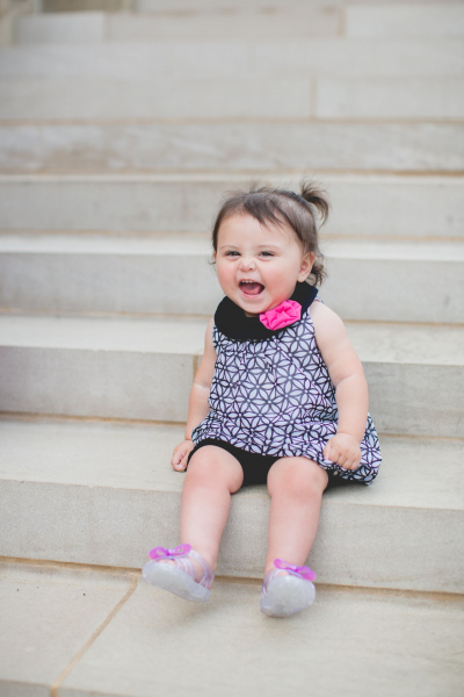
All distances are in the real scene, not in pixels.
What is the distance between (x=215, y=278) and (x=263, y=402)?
933mm

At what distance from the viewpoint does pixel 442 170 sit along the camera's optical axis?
10.3 ft

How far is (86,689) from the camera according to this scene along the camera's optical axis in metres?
1.24

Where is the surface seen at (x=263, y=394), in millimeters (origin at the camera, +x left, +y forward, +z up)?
(-87, 1697, -125)

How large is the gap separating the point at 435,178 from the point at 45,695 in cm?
280

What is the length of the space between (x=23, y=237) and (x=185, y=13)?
9.03 ft

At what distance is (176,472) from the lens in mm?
1739

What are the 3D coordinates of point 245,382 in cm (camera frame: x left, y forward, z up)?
(-4, 172, -9)

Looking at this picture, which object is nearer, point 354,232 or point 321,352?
point 321,352

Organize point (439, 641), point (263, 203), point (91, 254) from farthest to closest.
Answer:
point (91, 254) > point (263, 203) > point (439, 641)

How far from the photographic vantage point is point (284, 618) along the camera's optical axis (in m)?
1.46

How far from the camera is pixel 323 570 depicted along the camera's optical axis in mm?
1587

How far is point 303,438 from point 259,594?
1.34 feet

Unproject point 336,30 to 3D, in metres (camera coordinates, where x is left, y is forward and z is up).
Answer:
(-0.75, 4.47, 2.27)

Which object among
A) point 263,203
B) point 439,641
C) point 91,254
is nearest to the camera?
point 439,641

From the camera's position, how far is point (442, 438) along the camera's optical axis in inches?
77.1

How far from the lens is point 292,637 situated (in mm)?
1396

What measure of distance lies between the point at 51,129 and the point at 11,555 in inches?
98.9

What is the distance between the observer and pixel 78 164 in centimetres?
344

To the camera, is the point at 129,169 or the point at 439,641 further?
the point at 129,169

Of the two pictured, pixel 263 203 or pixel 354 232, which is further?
pixel 354 232

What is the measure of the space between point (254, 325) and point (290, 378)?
179 millimetres

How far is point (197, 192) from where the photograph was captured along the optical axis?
2.93 m
